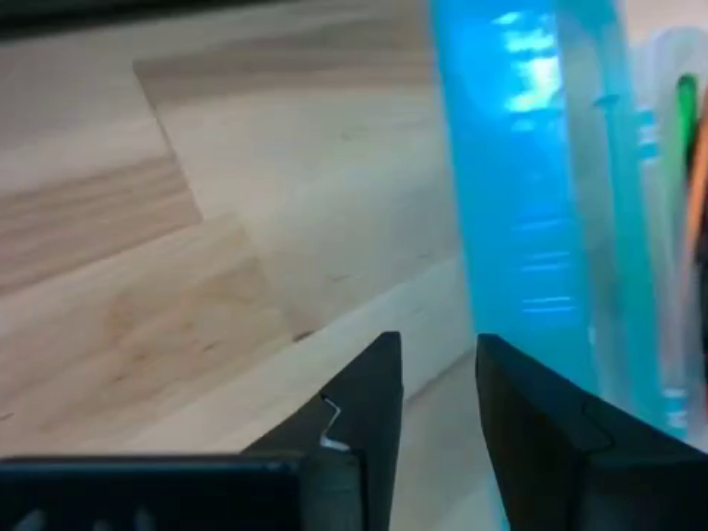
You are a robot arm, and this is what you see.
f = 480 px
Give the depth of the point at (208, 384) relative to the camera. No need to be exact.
around 0.13 meters

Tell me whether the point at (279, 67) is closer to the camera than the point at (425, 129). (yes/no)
yes

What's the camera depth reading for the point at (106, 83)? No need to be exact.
around 0.12 meters

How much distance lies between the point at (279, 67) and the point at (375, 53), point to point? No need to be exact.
around 0.03 meters

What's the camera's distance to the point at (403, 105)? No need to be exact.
around 0.16 meters

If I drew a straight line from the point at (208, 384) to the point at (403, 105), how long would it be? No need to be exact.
around 0.11 meters

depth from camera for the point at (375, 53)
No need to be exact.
around 0.16 meters

